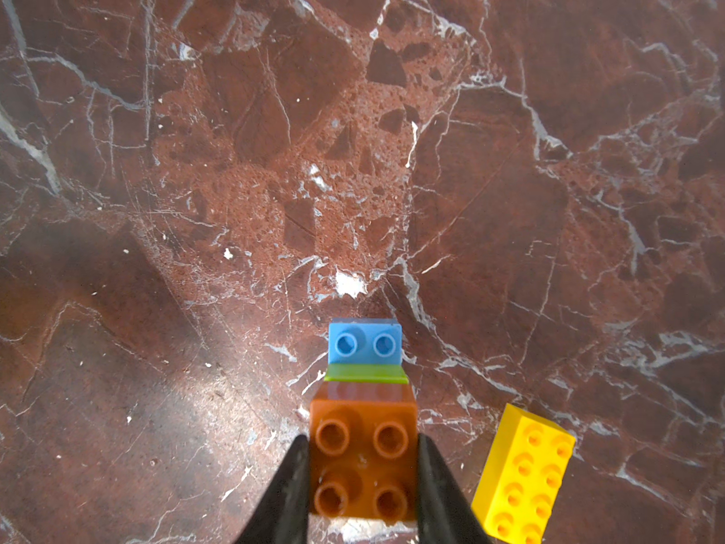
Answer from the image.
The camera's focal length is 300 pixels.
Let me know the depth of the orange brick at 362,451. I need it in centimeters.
8.6 centimeters

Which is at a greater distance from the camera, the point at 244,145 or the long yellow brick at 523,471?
The point at 244,145

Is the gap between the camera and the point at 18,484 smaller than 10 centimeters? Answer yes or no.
No

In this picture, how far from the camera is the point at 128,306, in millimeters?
191 millimeters

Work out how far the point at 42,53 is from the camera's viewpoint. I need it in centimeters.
19.6 centimeters

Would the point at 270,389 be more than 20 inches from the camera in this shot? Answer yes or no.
No

